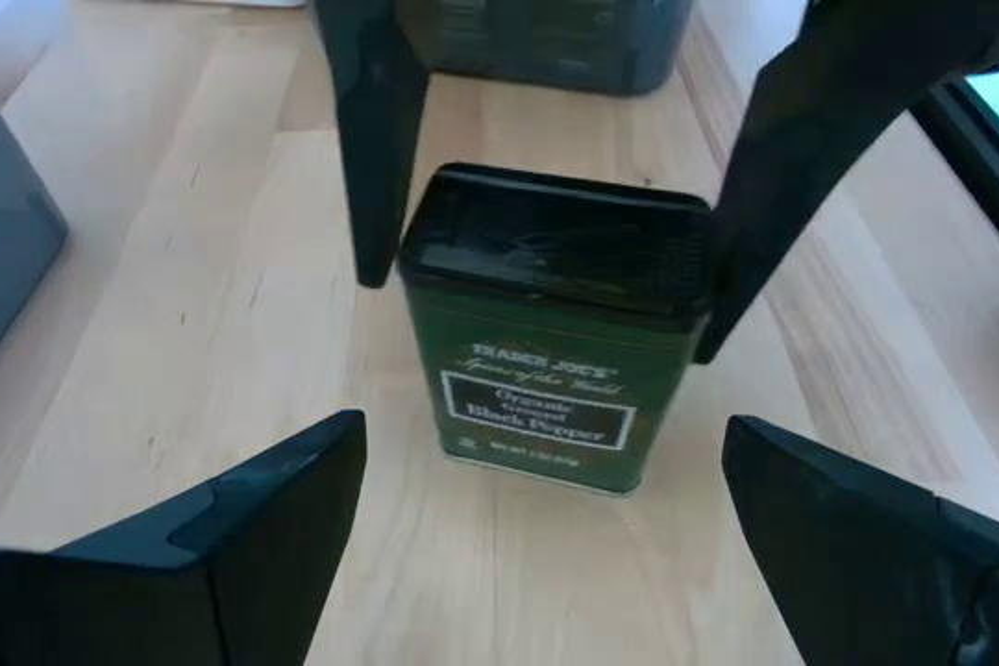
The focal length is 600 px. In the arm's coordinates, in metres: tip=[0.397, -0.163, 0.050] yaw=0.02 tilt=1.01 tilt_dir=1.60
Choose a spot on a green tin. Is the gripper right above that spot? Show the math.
Green tin: at (554, 271)
Spot straight below the gripper: (523, 552)
Gap right in the picture ≈ 0.003 m
Gap up in the picture ≈ 0.024 m
Picture right, in the arm's axes = (cos(yaw), sin(yaw)) = (cos(0.02), sin(0.02)) = (1.000, 0.020)
Picture up, in the arm's axes = (-sin(yaw), cos(yaw)) = (-0.020, 1.000)
Move = gap right · picture right + gap up · picture up = 0.003 · (1.000, 0.020) + 0.024 · (-0.020, 1.000) = (0.003, 0.024) m
New position = tip + move = (0.397, -0.163) + (0.003, 0.024) = (0.400, -0.139) m
Length of the move = √(0.003² + 0.024²) = 0.024 m
Lined up (within 0.02 m)? 0.024 ≥ 0.02, so no
